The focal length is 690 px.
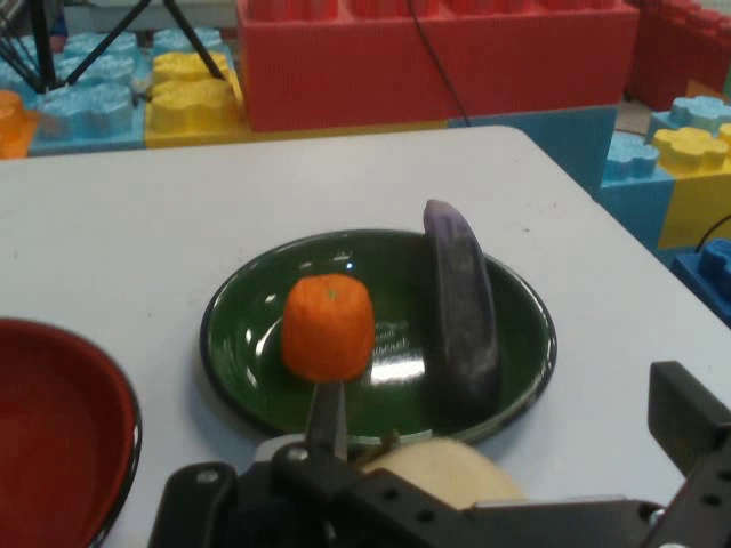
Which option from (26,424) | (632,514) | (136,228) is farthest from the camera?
(136,228)

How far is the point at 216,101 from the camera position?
105.5cm

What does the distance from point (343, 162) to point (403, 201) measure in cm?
10.1

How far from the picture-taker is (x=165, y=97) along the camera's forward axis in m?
1.044

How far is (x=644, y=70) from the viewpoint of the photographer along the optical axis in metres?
2.445

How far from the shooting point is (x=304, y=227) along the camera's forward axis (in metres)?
0.603

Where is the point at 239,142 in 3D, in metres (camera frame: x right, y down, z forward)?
(-0.193, -0.199, 1.049)

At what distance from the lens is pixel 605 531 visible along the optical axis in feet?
0.345

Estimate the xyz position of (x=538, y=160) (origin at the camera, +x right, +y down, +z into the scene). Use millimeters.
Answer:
(181, -119, 729)

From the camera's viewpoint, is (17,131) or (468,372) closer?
(468,372)

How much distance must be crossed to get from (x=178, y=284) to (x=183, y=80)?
2.356 feet

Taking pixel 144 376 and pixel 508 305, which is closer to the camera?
pixel 144 376

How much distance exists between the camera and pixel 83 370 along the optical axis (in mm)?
401

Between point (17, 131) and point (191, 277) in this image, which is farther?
point (17, 131)

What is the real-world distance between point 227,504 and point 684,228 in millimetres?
1362

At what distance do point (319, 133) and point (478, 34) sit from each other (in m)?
0.273

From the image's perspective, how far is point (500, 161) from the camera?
72.5 centimetres

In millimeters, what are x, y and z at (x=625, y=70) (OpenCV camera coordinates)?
(408, -321, 1100)

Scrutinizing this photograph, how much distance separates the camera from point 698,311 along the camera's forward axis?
0.515m

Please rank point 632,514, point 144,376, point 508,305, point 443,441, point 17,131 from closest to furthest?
1. point 632,514
2. point 443,441
3. point 144,376
4. point 508,305
5. point 17,131

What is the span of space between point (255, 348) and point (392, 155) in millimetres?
342

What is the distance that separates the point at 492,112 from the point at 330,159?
1.503 ft

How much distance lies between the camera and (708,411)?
0.472ft
